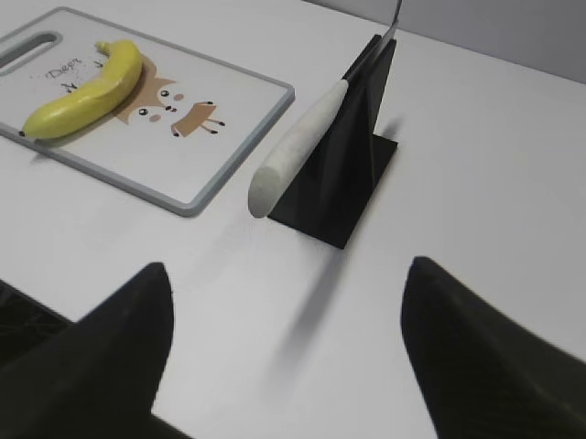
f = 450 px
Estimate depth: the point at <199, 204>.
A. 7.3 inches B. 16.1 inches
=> B.
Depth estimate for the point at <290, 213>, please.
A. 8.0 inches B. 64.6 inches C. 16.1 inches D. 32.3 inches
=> C.
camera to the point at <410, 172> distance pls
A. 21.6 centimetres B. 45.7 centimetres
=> B.
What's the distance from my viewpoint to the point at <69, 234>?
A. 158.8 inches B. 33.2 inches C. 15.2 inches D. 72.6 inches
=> C.
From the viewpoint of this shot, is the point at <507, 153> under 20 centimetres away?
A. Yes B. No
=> B.
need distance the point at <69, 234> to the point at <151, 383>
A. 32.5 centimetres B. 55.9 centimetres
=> A.
